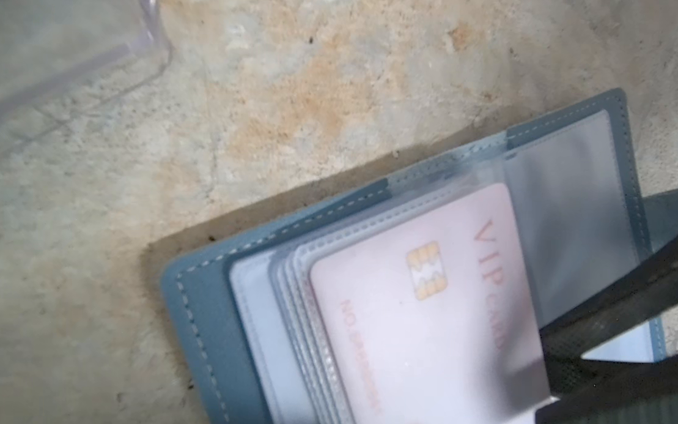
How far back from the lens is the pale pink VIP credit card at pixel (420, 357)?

9.5cm

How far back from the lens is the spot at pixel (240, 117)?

9.5cm

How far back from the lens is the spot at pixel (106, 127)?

8.2cm

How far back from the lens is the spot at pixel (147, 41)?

8.3cm

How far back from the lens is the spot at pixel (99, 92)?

8.0cm

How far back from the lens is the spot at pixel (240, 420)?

8.6cm

